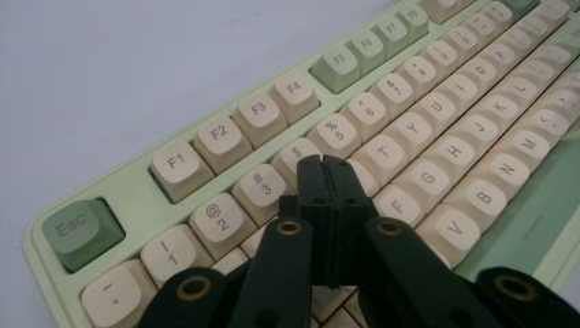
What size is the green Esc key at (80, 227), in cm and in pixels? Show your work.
True size ~ 1.9 cm
Edge pixels: (66, 206), (98, 254)
Size in pixels = sqrt((98 - 66)**2 + (254 - 206)**2) = 58 px
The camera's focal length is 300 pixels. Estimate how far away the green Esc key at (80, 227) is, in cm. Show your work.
Distance = focal length * true size / size in pixels = 300 * 1.9 / 58 = 9.8 cm
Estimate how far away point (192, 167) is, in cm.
10.8
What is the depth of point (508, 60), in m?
0.152
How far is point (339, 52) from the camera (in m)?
0.139
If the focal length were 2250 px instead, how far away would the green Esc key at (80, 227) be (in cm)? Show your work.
Distance = focal length * true size / size in pixels = 2250 * 1.9 / 58 = 73.7 cm
